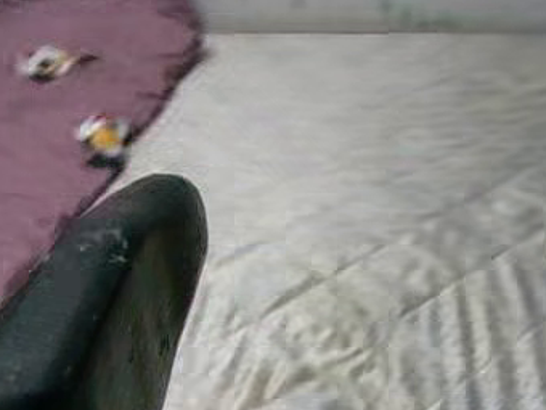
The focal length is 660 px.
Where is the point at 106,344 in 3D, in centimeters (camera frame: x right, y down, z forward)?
(-1.6, 1.4, 6.7)

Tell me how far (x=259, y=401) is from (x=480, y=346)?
207 millimetres

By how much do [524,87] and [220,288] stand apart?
633 millimetres

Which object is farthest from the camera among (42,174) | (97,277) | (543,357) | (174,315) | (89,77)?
(89,77)

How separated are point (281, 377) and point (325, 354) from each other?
0.046m

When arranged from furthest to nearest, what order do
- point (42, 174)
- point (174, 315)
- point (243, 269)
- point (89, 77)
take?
point (89, 77) → point (42, 174) → point (243, 269) → point (174, 315)

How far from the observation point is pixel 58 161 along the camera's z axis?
0.906m

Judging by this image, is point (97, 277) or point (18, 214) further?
point (18, 214)

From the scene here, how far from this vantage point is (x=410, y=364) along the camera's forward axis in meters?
0.588

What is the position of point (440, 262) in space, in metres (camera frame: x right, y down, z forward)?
(0.181, 0.063, 0.698)

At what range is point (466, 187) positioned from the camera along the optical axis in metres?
0.809

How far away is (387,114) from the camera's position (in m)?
0.982

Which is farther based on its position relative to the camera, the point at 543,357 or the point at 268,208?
the point at 268,208

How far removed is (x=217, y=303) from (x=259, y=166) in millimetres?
265

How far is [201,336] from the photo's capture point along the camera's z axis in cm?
64.4

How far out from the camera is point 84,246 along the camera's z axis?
0.245ft

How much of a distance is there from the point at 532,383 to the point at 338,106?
1.862 feet

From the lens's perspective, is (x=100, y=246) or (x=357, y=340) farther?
(x=357, y=340)

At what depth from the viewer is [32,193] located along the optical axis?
85.4 cm

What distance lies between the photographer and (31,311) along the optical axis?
66mm

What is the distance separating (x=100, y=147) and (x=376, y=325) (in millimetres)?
488

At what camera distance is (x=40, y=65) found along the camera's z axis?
3.758 ft

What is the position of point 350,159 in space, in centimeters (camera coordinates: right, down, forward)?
(10.6, -6.1, 88.6)
